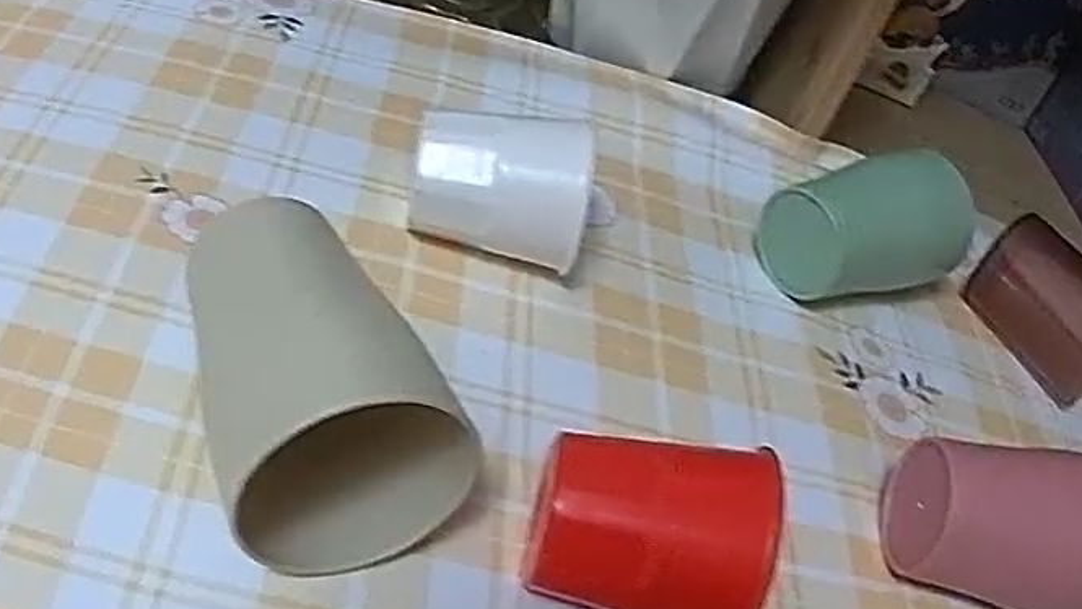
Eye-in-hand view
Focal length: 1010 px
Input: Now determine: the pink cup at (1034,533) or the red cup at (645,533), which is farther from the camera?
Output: the pink cup
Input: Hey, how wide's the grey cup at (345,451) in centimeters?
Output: 6.4 cm
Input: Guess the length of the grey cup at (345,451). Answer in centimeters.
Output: 11.6 cm
